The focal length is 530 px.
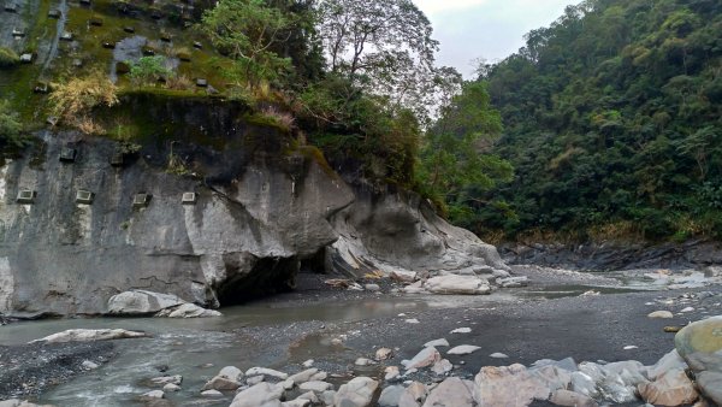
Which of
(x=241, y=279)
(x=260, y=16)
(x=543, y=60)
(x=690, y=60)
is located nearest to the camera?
(x=241, y=279)

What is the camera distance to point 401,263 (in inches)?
899

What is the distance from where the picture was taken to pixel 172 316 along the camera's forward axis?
37.9 ft

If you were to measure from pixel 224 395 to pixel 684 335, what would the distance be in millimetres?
4946

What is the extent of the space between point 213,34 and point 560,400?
1674 cm

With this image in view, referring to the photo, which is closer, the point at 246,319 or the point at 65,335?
the point at 65,335

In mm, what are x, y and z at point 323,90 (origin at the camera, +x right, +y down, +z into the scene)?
(-1480, -4392, 20859)

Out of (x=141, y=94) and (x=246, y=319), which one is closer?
(x=246, y=319)

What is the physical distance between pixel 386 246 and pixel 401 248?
0.66 meters

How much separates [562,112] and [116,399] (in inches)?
2383

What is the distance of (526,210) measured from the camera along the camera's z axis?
5153 cm

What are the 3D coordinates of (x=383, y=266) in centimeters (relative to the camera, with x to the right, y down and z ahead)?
(89, 253, 2139)

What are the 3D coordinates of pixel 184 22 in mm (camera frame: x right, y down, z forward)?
(-6815, -7001, 20656)

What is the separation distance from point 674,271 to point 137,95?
32377 millimetres

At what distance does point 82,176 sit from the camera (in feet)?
43.4

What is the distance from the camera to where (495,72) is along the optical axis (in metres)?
79.5

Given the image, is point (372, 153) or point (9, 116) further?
point (372, 153)

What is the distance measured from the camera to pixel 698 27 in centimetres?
5262

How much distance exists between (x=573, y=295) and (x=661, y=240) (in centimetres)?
3187

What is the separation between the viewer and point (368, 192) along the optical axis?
74.1 ft

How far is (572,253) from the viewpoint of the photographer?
46.8 m

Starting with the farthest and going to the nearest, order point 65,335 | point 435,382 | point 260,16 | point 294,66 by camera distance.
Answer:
point 294,66 > point 260,16 > point 65,335 > point 435,382

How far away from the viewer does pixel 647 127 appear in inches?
1897
